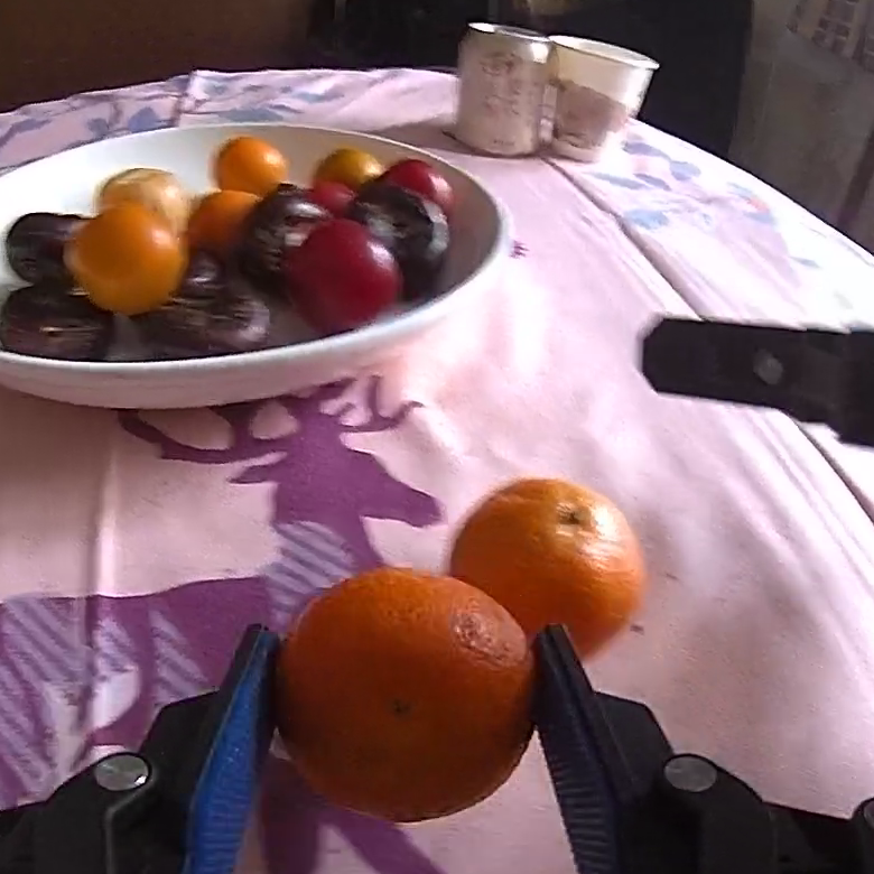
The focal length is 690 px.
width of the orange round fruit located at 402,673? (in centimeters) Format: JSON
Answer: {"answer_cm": 4.1}
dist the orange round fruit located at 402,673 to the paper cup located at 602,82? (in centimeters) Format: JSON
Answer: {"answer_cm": 44.2}
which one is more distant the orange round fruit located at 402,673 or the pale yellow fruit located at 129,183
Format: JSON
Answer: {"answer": "pale yellow fruit"}
